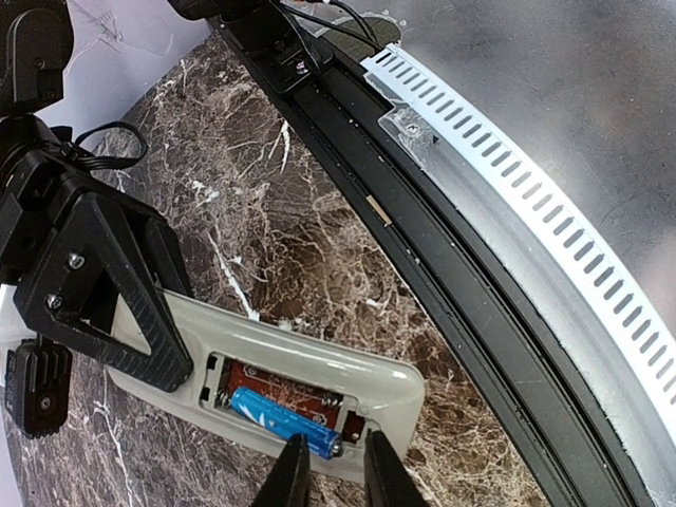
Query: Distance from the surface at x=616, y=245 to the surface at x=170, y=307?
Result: 25.7 centimetres
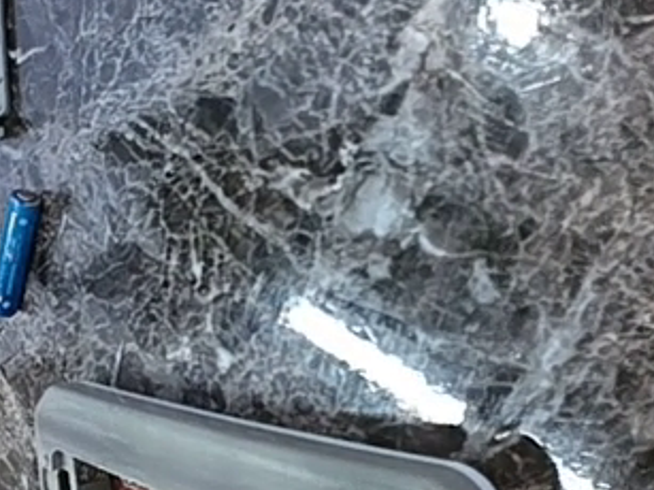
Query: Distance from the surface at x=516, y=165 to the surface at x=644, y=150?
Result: 2.0 centimetres
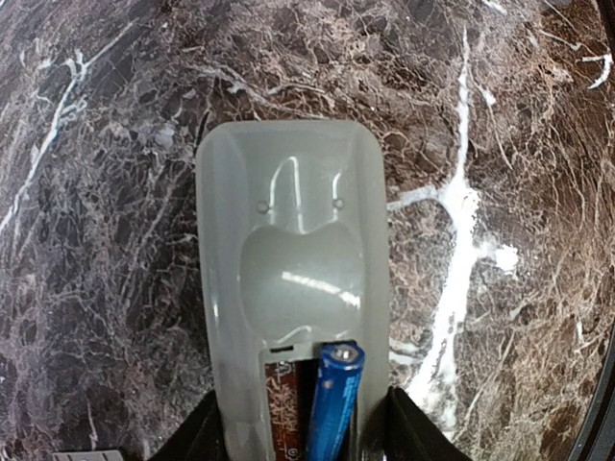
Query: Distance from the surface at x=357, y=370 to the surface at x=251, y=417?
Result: 3.3 centimetres
